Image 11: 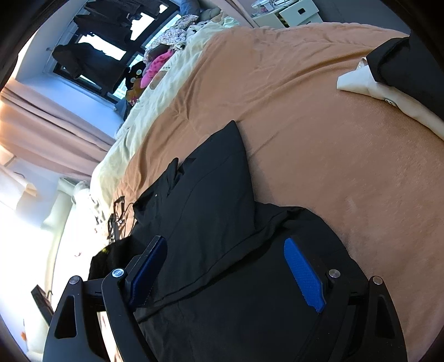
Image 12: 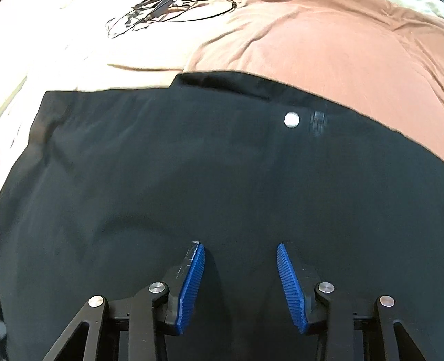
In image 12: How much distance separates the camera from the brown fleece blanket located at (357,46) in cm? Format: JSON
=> {"estimate_cm": 25.6}
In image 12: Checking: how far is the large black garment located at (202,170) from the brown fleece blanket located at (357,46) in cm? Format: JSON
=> {"estimate_cm": 35.3}
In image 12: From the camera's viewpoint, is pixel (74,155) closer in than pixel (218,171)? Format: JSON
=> {"estimate": false}
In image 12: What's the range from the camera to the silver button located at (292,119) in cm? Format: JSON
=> {"estimate_cm": 15.2}
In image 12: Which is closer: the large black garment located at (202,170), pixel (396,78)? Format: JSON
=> {"estimate": "large black garment located at (202,170)"}
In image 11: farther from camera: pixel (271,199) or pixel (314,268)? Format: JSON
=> {"estimate": "pixel (271,199)"}
